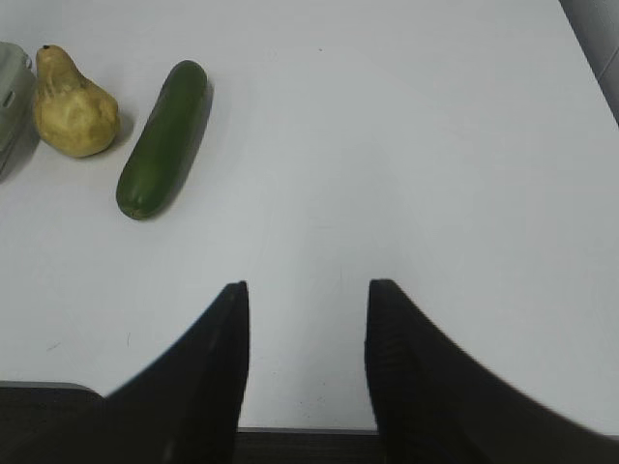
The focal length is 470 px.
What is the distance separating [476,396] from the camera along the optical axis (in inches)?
2.82

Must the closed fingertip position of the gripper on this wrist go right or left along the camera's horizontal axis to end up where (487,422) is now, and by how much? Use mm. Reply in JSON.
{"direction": "right", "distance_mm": 25}

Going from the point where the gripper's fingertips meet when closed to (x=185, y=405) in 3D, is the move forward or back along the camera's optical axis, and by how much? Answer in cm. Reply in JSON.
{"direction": "back", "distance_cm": 5.2}

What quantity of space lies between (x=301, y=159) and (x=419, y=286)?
15.8cm

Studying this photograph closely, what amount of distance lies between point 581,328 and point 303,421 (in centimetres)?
20.8

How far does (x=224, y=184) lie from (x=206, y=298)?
0.109 meters

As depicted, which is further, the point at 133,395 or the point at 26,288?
the point at 26,288

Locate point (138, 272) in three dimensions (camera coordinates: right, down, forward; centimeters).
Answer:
(-13.4, 4.5, 36.9)

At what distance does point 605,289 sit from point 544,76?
9.55 inches

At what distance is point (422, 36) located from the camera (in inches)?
21.10

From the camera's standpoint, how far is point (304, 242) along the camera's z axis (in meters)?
0.384

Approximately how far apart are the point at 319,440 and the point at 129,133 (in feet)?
1.047

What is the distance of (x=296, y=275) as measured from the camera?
368 millimetres

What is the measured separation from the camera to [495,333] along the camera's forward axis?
34.1 centimetres

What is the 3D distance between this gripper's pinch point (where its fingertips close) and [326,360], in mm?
223

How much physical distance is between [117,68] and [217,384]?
1.631ft

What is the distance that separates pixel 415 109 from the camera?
470mm

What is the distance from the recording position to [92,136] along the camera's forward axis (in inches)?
15.83

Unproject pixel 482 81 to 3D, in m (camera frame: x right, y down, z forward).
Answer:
(0.176, -0.137, 0.492)

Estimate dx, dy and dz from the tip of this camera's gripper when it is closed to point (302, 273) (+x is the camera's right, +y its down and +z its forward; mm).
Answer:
(-6, 20, 248)

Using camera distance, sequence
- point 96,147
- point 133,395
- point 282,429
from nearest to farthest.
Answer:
point 133,395 < point 282,429 < point 96,147

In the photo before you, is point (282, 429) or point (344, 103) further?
point (344, 103)

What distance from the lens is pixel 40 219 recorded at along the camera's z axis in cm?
39.7

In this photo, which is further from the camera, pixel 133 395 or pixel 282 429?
pixel 282 429

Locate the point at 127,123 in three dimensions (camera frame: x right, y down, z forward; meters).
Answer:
(-0.178, -0.088, 0.459)

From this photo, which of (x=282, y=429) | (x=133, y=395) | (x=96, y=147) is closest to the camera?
(x=133, y=395)

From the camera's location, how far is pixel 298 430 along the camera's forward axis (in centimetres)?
30.6
